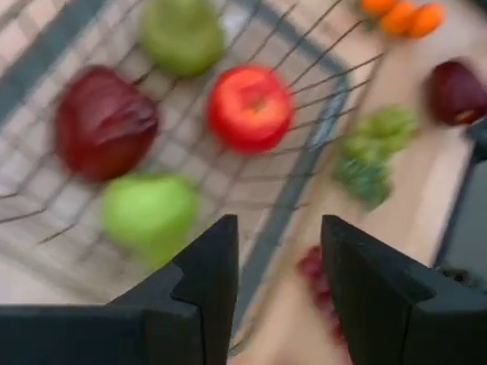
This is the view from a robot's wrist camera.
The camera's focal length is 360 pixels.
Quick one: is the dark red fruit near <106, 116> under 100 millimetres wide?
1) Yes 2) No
1
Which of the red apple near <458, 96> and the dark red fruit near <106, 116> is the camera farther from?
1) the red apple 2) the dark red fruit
1
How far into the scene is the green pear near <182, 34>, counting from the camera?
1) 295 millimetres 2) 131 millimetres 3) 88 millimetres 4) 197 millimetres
1
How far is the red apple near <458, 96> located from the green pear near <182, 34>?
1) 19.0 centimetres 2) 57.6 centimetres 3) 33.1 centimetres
3
